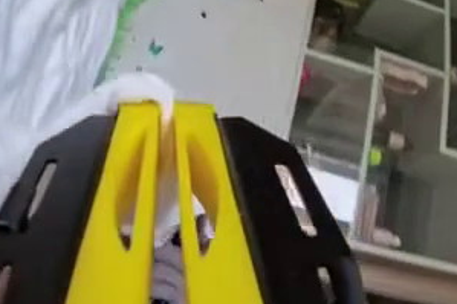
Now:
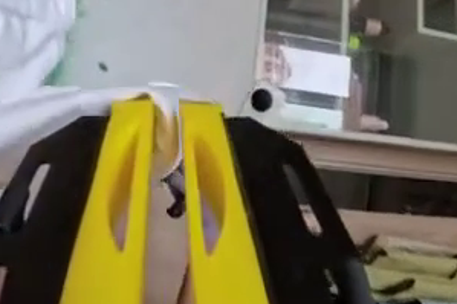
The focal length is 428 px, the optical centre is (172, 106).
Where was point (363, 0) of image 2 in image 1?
[388, 114]
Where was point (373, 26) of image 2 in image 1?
[396, 140]
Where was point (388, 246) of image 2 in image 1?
out of view
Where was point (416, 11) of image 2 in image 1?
[439, 131]
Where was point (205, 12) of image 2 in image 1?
[233, 102]
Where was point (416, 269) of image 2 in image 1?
out of view
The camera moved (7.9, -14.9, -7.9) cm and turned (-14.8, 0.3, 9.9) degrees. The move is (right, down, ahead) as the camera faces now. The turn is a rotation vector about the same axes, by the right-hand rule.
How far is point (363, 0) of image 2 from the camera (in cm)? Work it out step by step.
Same point in image 1: (388, 114)
Lens distortion: too large to triangulate
Depth ~ 252.5 cm
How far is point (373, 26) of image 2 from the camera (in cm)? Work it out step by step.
Same point in image 1: (396, 140)
Lens distortion: too large to triangulate
Depth ~ 245.8 cm
